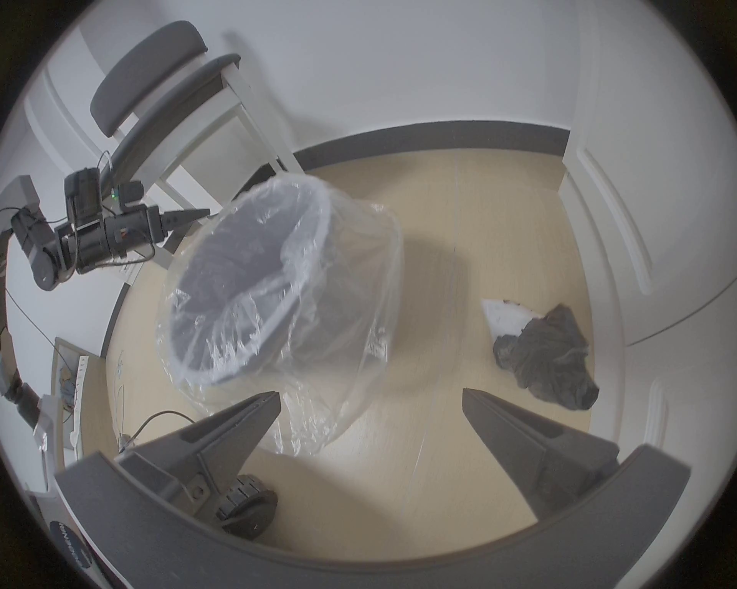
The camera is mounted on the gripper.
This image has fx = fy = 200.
Please report how much more distance separates the camera from the surface at (423, 172) than from the surface at (534, 205). -> 0.142 m
Camera distance of the surface at (480, 174)? -> 0.425 m
Who is nearer to the camera, the surface at (504, 154) or the surface at (351, 464)? -> the surface at (351, 464)
Compared with the surface at (455, 174), is the surface at (524, 368) closer to the camera? (yes/no) -> yes
What is the true 3D distance from the surface at (524, 368) to the surface at (423, 172)? -> 0.523 m
